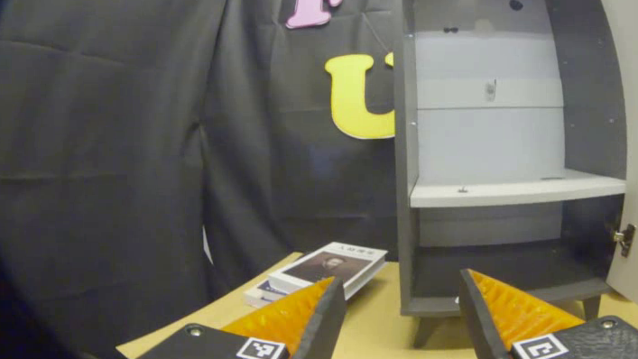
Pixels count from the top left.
What is the distance between the camera and the spot at pixel (608, 262)? No need to be exact. Use a full sentence. From the viewpoint of this photo, the spot at pixel (608, 262) is 3in away.
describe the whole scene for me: Two gripper fingers with orange inner pads reach in from the bottom of the view over a tan surface. A small cabinet with its door open stands on the right, and a couple of books are stacked to its left. A black curtain with pink and yellow letter shapes hangs behind them.
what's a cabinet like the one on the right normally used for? storing things on shelves
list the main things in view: gripper fingers, open cabinet, books, black curtain, letter decorations, tabletop
